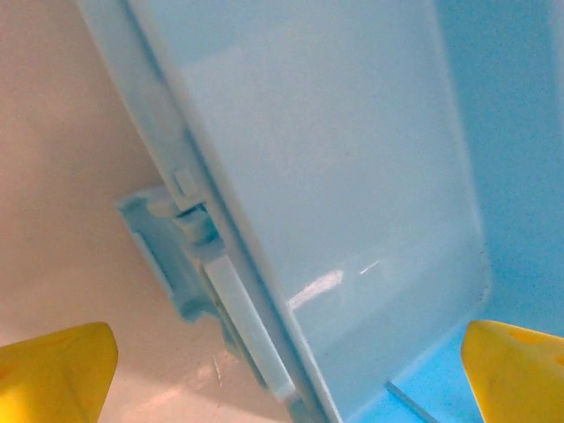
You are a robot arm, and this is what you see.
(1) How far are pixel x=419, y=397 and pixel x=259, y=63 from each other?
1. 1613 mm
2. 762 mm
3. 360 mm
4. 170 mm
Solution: 4. 170 mm
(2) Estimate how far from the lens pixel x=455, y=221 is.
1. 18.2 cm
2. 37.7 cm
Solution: 1. 18.2 cm
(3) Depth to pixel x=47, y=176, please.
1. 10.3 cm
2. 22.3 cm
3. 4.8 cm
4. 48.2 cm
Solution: 1. 10.3 cm
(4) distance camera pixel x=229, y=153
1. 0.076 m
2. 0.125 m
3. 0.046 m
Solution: 2. 0.125 m
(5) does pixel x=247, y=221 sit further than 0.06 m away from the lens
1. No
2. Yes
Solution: 2. Yes
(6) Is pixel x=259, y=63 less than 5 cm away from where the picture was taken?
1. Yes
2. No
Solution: 2. No
